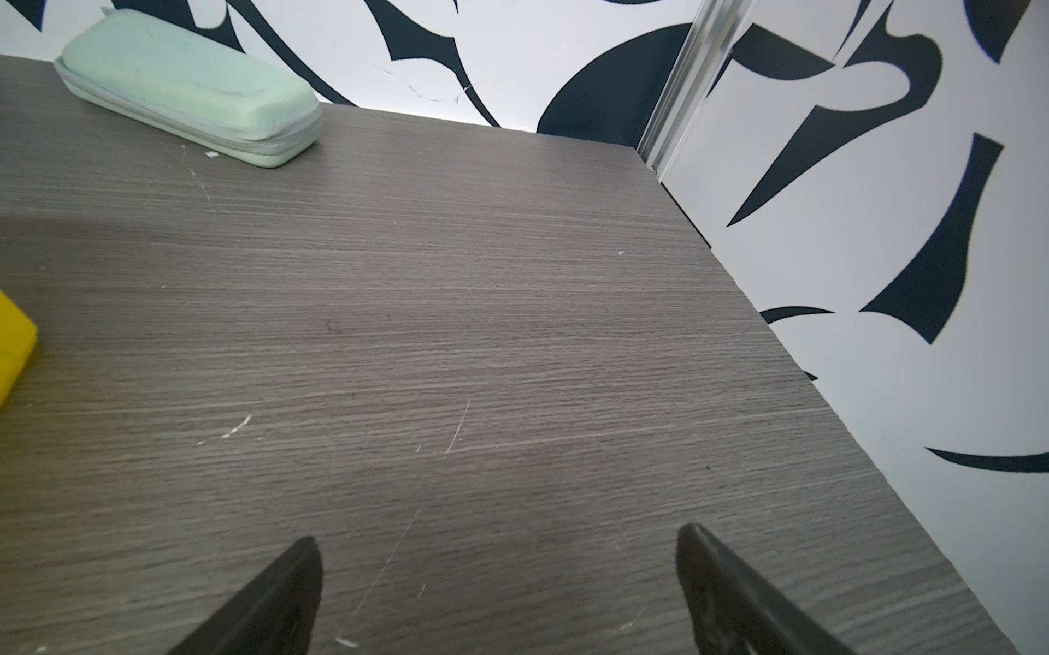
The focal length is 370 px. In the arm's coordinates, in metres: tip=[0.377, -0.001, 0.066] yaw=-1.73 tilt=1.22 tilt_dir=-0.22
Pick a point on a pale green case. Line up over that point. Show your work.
Pale green case: pixel (140, 66)
Going straight down, the gripper lands at: (478, 581)
Gap right in the image: about -0.235 m
Gap up in the image: about 0.252 m
Image right, in the arm's axes = (cos(yaw), sin(yaw)) = (cos(-1.73), sin(-1.73)) = (-0.159, -0.987)
Image up, in the arm's axes = (-sin(yaw), cos(yaw)) = (0.987, -0.159)
Move = gap right * image right + gap up * image up = -0.235 * (-0.159, -0.987) + 0.252 * (0.987, -0.159) = (0.286, 0.192) m
Target = tip + move = (0.377, -0.001) + (0.286, 0.192) = (0.663, 0.191) m
Length of the move = sqrt(0.286^2 + 0.192^2) = 0.344 m
Lined up before the move (within 0.02 m)? 0.344 >= 0.02, so no
